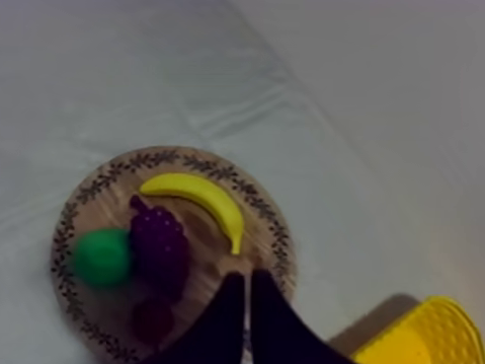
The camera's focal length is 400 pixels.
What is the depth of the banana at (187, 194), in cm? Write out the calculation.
Physical size ≈ 12.5 cm
Edges: (158, 175), (242, 230)
Apparent size = √((242 - 158)² + (230 - 175)²) = 100 px
Depth = focal length × physical size / apparent size = 400 × 12.5 / 100 = 50.0 cm
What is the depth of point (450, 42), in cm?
46.0
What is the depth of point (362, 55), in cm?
56.4
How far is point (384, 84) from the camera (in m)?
0.558
